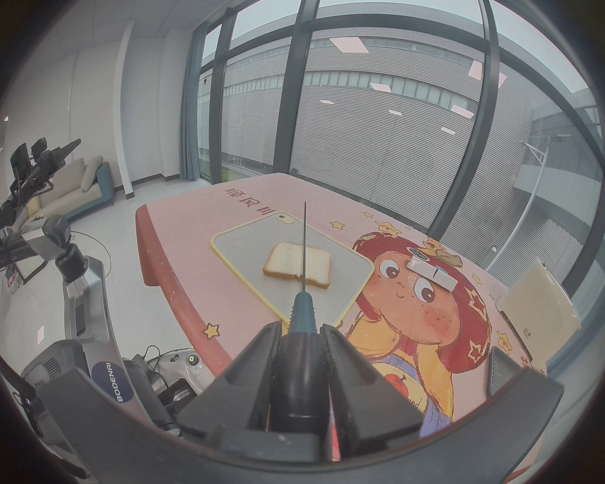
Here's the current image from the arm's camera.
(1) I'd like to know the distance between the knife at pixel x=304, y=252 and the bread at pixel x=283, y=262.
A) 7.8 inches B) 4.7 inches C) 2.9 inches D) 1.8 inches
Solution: D
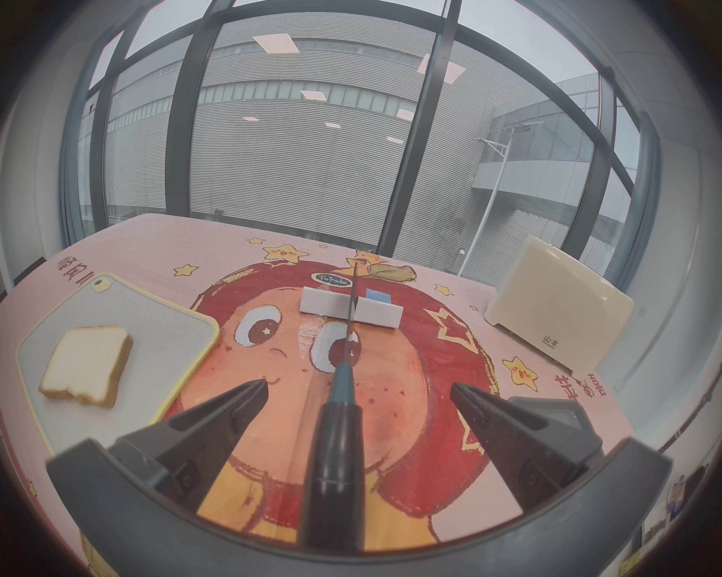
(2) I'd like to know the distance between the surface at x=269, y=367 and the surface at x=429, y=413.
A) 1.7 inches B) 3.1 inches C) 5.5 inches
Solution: C
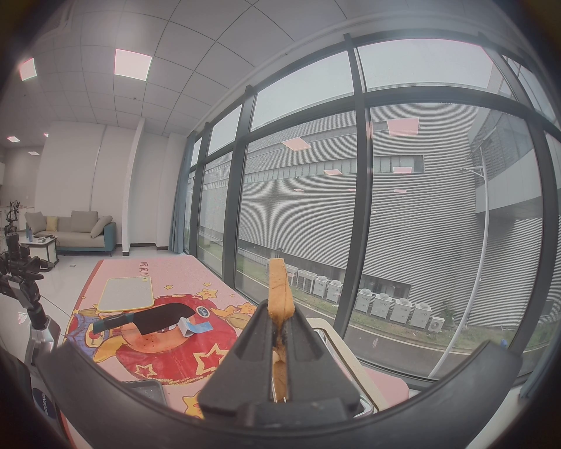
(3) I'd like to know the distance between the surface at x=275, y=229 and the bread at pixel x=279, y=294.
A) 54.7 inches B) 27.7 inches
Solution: A
